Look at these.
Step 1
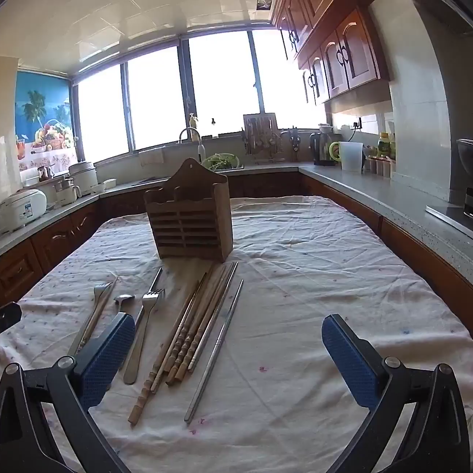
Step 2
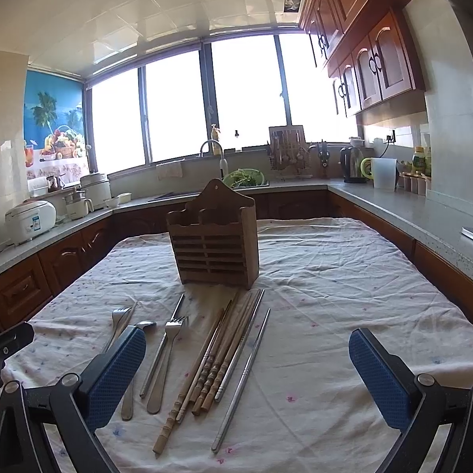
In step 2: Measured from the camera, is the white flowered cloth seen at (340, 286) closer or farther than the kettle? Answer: closer
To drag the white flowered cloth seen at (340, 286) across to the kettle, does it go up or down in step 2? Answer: up
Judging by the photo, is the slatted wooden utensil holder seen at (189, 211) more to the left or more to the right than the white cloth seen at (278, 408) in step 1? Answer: left
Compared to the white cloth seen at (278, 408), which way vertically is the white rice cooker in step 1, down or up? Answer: up
